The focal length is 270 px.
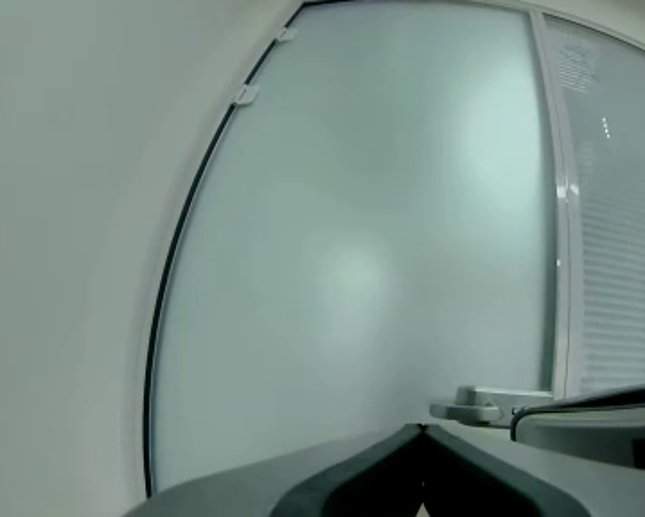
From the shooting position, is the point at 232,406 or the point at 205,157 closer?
the point at 232,406

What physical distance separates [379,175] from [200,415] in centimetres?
65.7

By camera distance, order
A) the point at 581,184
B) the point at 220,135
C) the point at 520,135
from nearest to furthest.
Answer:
1. the point at 581,184
2. the point at 520,135
3. the point at 220,135

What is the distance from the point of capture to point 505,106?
1.800 feet

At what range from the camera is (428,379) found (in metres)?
0.427

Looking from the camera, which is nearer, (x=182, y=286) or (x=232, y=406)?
(x=232, y=406)

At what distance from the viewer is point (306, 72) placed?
31.03 inches

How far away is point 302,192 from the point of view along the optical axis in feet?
2.088

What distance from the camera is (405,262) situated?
1.667 feet

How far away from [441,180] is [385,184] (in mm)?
120

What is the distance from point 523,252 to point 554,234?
0.279 ft

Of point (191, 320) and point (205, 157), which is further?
point (205, 157)

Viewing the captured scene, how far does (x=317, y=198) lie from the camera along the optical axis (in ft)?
2.031

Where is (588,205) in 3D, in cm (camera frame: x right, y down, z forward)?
(54.8, -14.3, 39.9)

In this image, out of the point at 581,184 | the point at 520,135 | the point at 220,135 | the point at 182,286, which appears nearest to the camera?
the point at 581,184

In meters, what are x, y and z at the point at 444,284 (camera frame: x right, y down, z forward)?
(0.224, 0.046, 0.469)

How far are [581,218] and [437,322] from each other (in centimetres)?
38.9

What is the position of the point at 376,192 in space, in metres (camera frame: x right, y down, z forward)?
(0.109, -0.142, 0.577)

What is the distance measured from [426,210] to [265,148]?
17.60 inches

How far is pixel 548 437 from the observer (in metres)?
0.070

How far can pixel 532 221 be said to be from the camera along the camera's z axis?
1.456 ft

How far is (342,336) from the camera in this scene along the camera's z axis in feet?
1.666

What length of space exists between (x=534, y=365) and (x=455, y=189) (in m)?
0.396
